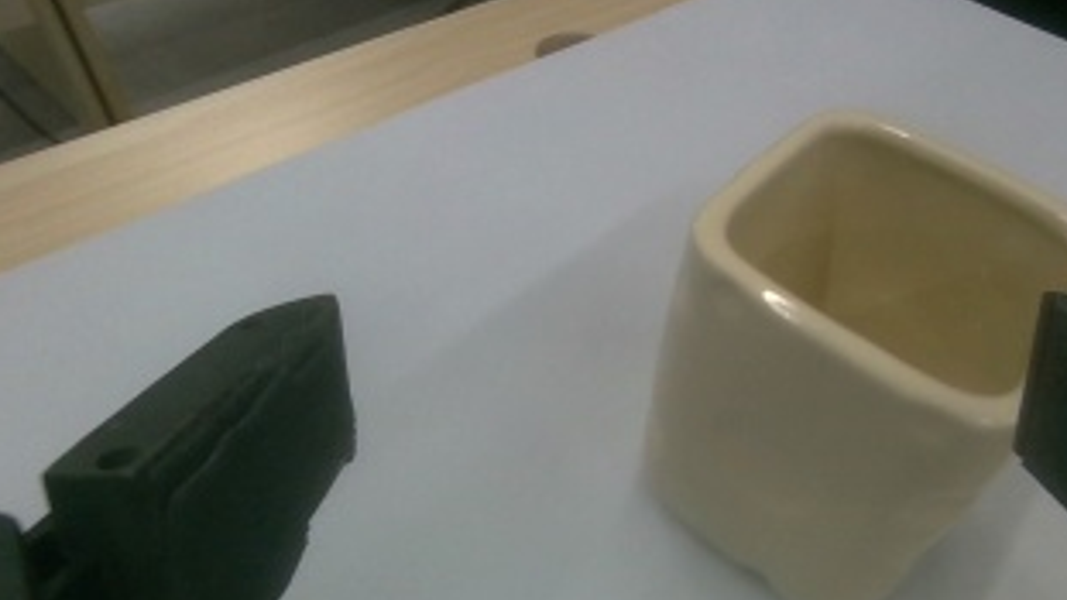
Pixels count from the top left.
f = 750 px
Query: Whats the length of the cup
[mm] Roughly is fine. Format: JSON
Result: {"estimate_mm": 124}
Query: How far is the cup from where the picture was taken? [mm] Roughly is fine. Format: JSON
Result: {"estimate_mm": 144}
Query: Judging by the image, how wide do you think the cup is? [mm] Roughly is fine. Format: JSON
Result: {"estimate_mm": 73}
